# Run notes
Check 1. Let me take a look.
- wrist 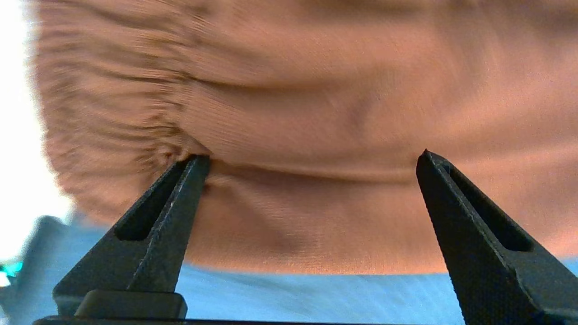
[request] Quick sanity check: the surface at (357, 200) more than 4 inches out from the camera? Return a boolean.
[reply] true
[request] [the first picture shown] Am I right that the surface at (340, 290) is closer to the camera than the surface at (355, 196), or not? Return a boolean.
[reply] false
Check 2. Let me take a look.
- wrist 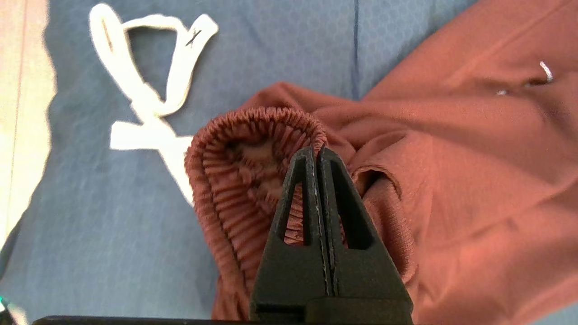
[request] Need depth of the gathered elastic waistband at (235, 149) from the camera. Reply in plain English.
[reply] Depth: 6 inches.
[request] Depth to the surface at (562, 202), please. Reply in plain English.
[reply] About 9 inches.
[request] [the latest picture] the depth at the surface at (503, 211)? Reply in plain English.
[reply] 8 inches or so.
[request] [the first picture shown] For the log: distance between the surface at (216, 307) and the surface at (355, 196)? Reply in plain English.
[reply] Looks like 4 inches.
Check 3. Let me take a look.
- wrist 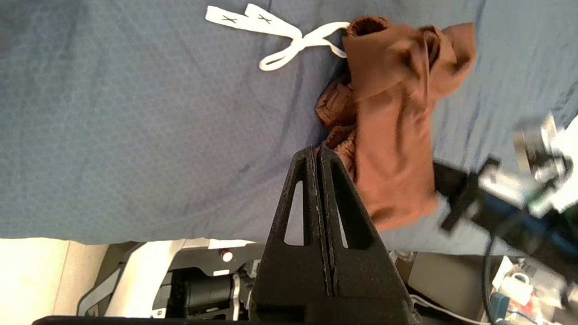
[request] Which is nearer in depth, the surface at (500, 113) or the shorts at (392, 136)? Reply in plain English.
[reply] The shorts at (392, 136) is closer to the camera.
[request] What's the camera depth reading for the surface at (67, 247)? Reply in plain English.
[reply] Its depth is about 28 inches.
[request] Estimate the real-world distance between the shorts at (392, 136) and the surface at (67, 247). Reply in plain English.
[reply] Roughly 32 inches in a straight line.
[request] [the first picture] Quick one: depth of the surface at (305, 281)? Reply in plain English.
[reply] I'd say 6 inches.
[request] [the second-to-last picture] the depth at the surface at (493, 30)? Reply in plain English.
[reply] Depth: 8 inches.
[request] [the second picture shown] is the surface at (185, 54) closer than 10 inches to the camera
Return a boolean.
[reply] true
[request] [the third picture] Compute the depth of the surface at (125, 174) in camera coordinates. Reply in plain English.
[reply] I'd estimate 10 inches.
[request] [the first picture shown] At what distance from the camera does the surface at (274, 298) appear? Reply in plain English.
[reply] 6 inches from the camera.
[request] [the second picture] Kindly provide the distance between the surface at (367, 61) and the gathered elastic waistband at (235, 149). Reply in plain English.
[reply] I'd say 4 inches.
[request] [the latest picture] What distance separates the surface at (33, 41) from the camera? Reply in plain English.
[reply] Somewhere near 8 inches.
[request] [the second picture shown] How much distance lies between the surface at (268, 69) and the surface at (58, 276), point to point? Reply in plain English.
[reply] It comes to 7 inches.
